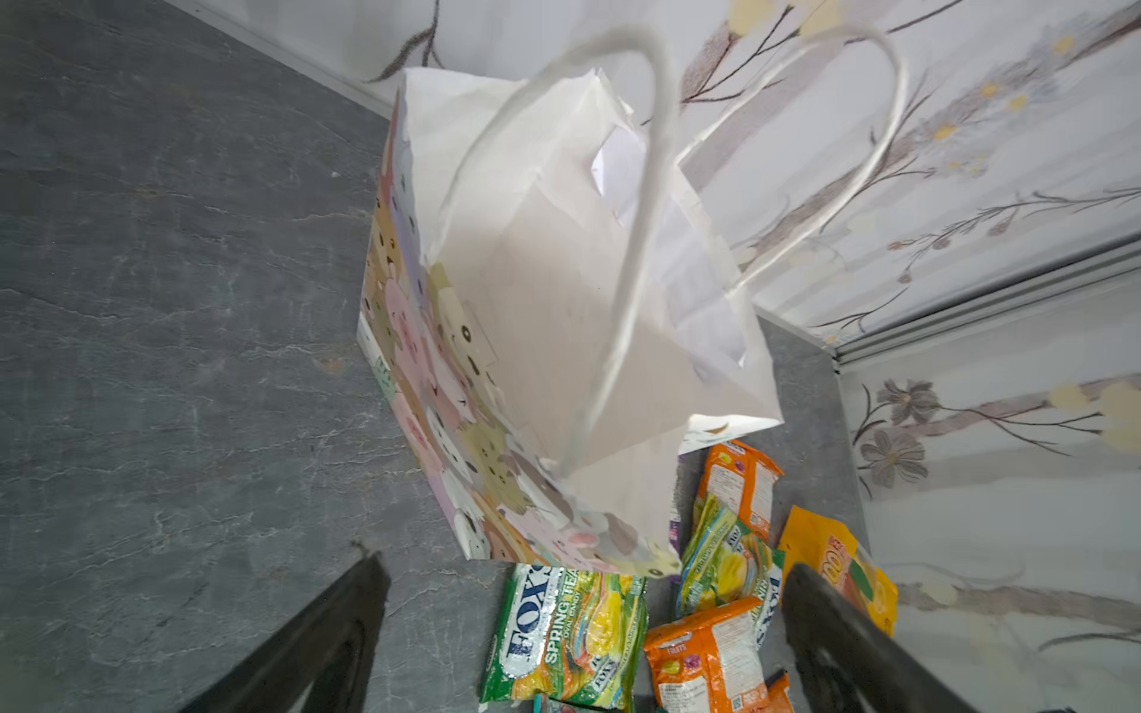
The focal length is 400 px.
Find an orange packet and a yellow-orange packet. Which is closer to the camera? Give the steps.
Orange packet: at (703, 657), depth: about 39.5 cm
Yellow-orange packet: at (818, 543), depth: about 53.9 cm
Depths: 39.5 < 53.9
Closer to the camera: orange packet
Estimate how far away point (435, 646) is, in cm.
31.6
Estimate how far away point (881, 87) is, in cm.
42.9
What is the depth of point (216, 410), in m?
0.289
